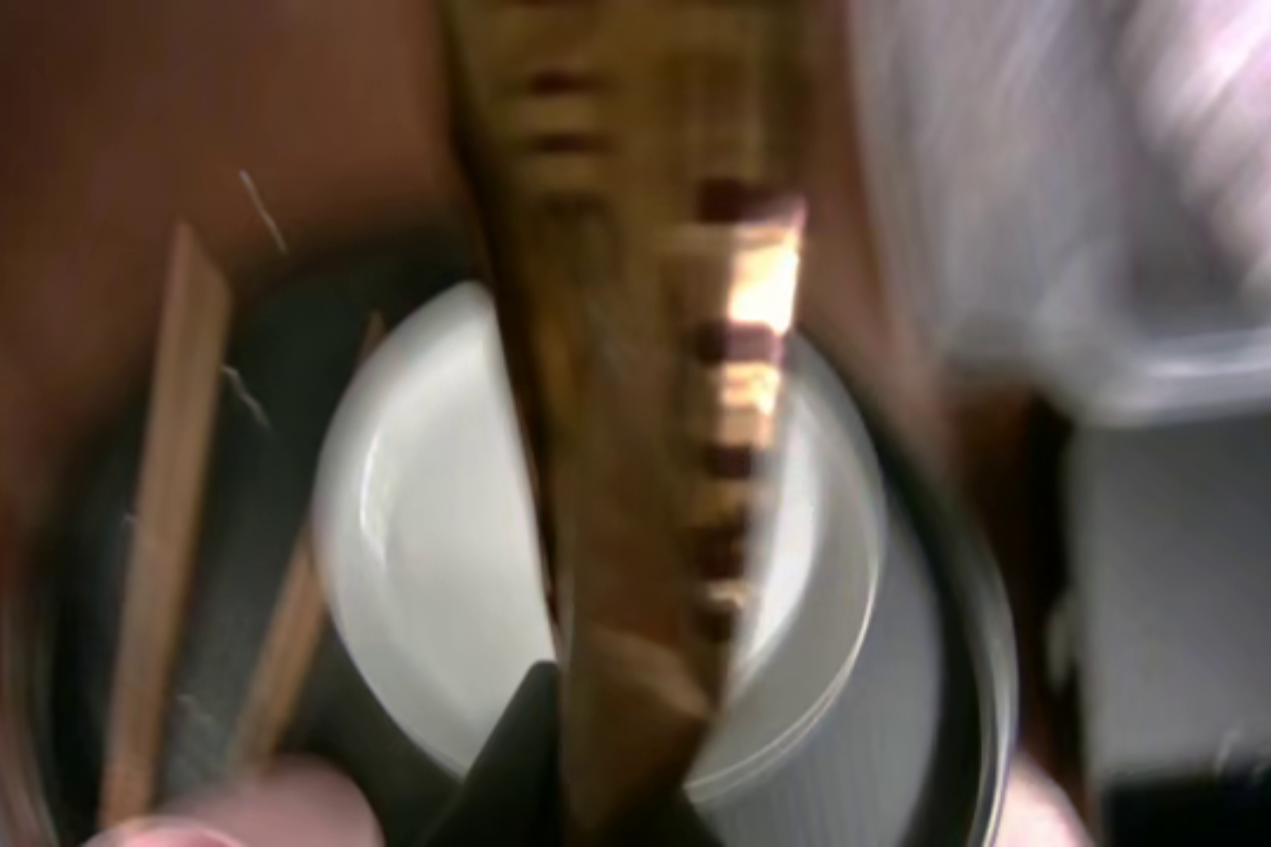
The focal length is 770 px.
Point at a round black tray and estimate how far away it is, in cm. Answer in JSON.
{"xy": [893, 779], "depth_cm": 27.3}
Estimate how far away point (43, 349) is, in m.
0.268
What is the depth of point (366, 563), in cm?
26.5
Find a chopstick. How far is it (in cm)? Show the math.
Position in the image: (196, 295)
Edge pixels: (135, 524), (195, 533)
Apparent span = √((195 - 135)² + (533 - 524)²) = 61 px
Actual span ≈ 2.2 cm
Depth = focal length × actual span / apparent span = 770 × 2.2 / 61 = 27.8 cm
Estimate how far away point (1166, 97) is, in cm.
22.5
